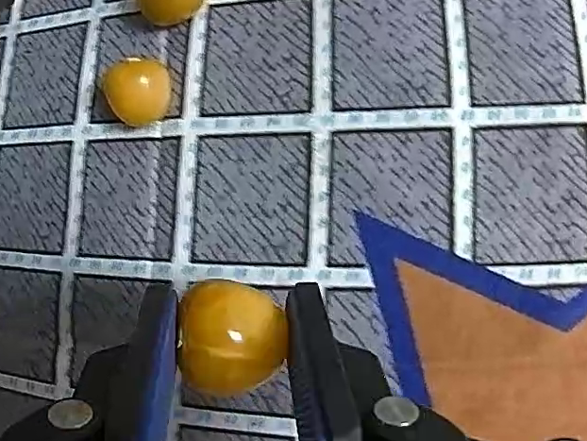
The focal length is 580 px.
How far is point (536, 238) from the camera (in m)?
0.138
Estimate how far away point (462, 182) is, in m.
0.148
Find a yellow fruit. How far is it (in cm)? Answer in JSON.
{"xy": [234, 332], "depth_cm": 11.1}
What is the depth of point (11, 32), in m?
0.211
